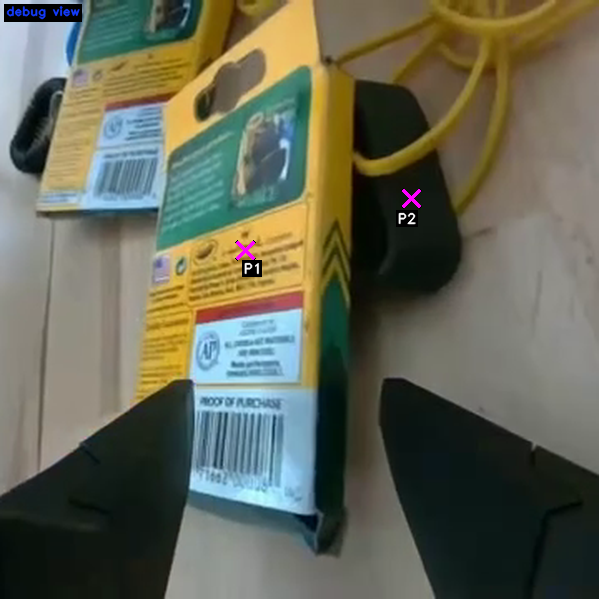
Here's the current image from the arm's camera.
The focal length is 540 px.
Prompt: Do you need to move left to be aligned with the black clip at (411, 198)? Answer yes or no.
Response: no

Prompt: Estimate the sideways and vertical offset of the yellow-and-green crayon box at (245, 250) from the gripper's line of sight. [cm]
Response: 0.9 left / 2.4 up

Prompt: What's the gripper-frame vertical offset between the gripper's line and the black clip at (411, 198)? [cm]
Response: 3.8 up

